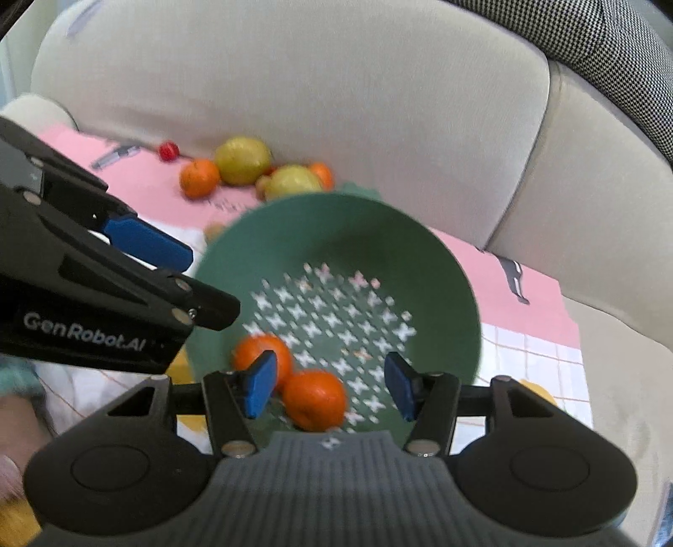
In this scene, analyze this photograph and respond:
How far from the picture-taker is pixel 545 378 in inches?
10.83

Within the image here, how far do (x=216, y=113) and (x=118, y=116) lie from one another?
8.01 inches

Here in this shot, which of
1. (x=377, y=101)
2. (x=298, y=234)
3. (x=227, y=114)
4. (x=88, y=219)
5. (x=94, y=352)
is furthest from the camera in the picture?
(x=227, y=114)

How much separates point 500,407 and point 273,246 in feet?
0.724

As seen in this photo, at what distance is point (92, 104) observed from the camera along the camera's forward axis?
0.371 metres

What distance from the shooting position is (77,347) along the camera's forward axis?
0.066 m

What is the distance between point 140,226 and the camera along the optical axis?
0.134m

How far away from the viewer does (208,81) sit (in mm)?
335

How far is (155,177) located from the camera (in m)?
0.360

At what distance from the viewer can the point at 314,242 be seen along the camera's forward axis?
273mm

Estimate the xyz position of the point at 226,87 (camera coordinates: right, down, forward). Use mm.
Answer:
(-137, -253, 338)

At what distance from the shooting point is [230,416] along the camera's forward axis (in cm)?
7.1

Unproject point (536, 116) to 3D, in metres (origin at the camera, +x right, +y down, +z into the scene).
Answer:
(0.253, -0.206, 0.291)

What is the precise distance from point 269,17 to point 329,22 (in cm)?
7.7

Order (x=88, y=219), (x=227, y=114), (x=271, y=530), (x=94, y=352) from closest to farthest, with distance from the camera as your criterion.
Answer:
(x=271, y=530), (x=94, y=352), (x=88, y=219), (x=227, y=114)

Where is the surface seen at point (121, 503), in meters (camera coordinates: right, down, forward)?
(-0.035, 0.036, 0.034)

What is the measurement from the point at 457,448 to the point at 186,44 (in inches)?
21.99

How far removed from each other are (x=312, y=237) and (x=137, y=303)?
0.647 ft

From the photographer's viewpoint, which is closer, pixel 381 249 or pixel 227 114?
pixel 381 249

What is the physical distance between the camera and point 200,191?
1.070 feet

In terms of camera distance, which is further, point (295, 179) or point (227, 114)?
point (227, 114)

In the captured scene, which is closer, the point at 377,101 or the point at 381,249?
the point at 381,249

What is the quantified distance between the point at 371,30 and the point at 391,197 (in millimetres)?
217
